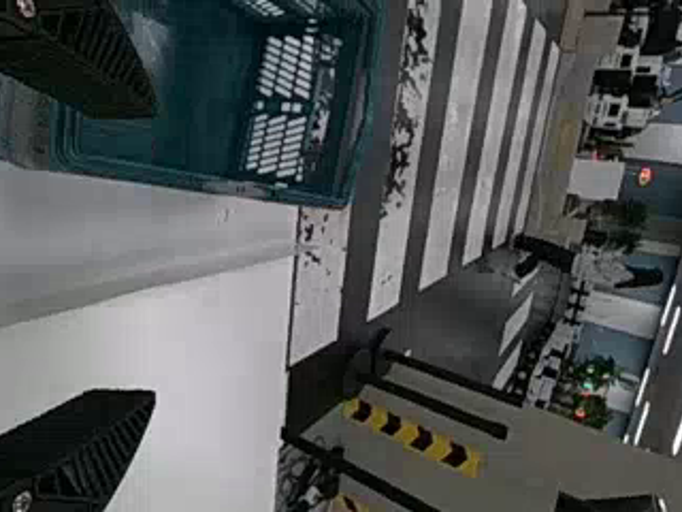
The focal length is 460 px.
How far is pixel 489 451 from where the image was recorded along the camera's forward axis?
8.258ft

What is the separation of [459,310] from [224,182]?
4305 mm

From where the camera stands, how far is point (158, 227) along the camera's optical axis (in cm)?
47.7

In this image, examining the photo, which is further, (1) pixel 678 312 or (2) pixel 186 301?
(1) pixel 678 312

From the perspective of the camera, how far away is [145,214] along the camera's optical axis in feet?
1.515

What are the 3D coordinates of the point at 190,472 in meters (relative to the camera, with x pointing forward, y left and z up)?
(0.603, 0.198, -0.286)

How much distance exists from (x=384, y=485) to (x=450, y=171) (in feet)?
7.441

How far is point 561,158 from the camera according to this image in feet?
22.314

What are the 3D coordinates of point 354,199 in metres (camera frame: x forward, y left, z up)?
(2.288, -0.067, 0.279)

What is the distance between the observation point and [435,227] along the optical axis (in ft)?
10.955

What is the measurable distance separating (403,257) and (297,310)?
3.634 ft

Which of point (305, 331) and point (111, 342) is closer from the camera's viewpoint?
point (111, 342)

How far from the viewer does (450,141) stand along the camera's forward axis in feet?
10.513

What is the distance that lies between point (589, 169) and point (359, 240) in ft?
22.132

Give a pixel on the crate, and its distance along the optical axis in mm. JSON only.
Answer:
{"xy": [188, 118], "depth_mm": 475}

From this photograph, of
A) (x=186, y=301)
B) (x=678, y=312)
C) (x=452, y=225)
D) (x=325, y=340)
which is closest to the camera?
(x=186, y=301)

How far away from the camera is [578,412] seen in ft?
31.905

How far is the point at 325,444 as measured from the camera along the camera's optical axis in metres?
2.661
